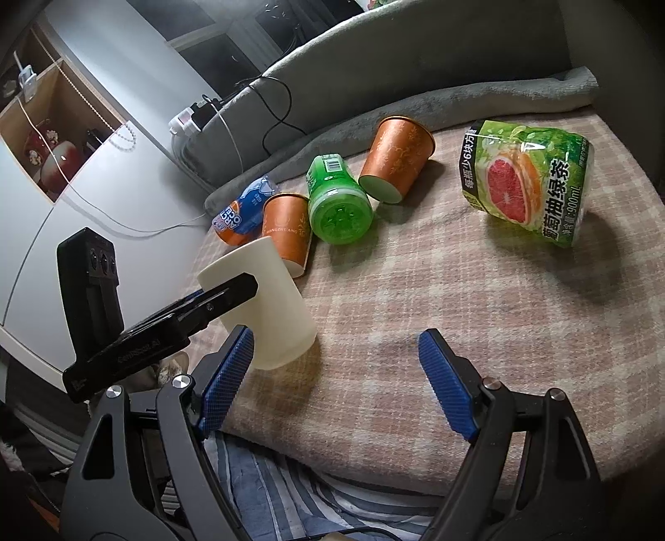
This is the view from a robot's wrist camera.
pixel (265, 193) ↔ pixel (357, 121) distance (metres):
0.182
nearer the camera, pixel (471, 244) or pixel (353, 194):
pixel (471, 244)
pixel (498, 224) depth (from camera) (metres):
0.186
range to pixel (265, 193) (metres):
0.382
